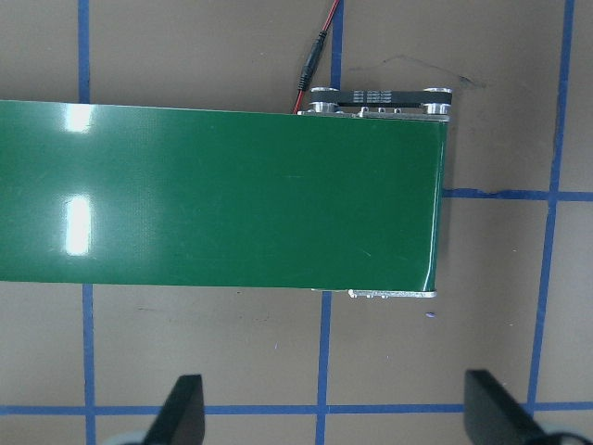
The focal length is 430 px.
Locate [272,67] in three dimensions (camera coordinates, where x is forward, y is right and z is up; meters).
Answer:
(0.418, -0.027, 0.151)

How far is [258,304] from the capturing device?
17.55 inches

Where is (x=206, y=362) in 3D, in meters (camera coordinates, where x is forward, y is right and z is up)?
(0.450, -0.099, -0.148)

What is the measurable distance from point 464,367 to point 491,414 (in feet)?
1.25

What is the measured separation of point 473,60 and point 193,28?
278 mm

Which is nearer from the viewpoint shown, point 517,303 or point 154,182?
point 154,182

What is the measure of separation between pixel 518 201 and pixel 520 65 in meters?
0.14

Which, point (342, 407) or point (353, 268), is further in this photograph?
point (342, 407)

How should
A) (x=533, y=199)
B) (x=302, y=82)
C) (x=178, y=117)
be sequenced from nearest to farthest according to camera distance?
(x=178, y=117)
(x=302, y=82)
(x=533, y=199)

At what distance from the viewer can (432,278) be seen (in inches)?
15.11

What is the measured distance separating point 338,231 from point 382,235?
0.127 ft

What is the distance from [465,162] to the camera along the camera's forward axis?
1.452 feet

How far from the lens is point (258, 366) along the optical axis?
454mm

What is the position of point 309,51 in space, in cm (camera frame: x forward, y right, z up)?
(41.8, 0.9, 16.6)

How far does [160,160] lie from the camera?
359 millimetres

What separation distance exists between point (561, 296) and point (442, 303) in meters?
0.14

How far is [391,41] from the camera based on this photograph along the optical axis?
0.42 m

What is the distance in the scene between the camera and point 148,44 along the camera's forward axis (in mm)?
408

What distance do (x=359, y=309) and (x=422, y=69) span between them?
0.832 ft

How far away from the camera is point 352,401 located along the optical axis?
466 mm

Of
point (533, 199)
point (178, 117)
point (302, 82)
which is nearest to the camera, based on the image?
point (178, 117)

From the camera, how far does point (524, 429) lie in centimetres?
10.9
